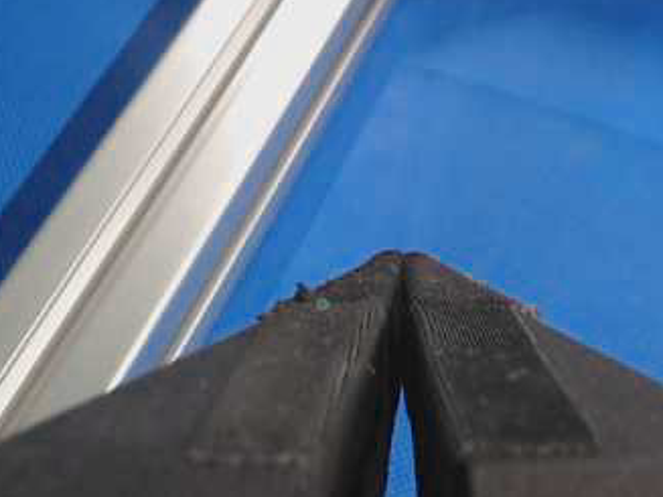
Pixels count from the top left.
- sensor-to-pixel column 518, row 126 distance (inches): 11.3
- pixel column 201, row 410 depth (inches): 3.5
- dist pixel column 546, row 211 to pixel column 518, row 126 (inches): 1.0
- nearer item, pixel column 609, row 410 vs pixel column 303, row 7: pixel column 609, row 410
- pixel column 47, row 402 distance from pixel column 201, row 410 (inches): 5.1
